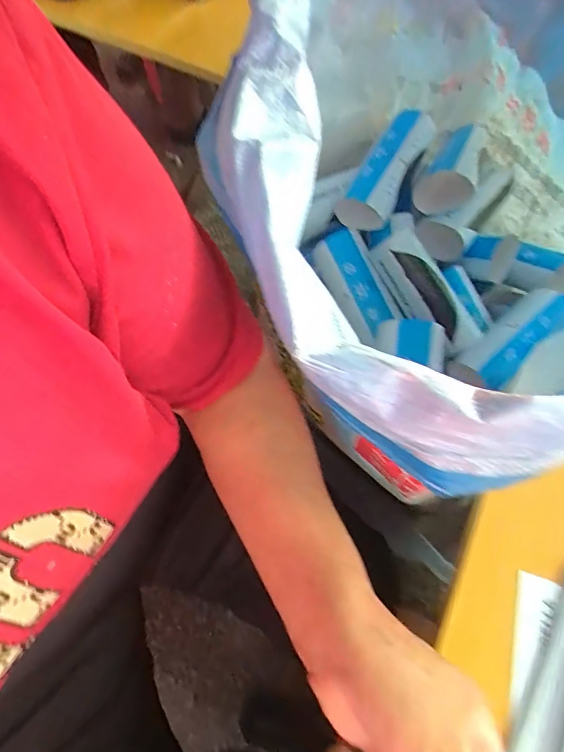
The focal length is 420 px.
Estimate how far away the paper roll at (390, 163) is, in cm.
39.0
